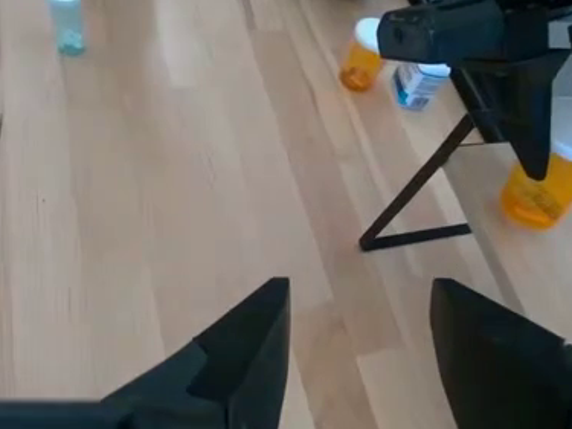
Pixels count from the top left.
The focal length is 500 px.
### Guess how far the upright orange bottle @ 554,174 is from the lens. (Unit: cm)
25.5

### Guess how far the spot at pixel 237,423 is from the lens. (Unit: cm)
6.3

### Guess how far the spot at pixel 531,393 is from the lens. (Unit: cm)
6.3

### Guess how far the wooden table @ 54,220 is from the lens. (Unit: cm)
38.8

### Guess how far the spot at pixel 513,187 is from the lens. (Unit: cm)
28.9

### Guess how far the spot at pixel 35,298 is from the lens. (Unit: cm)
35.5

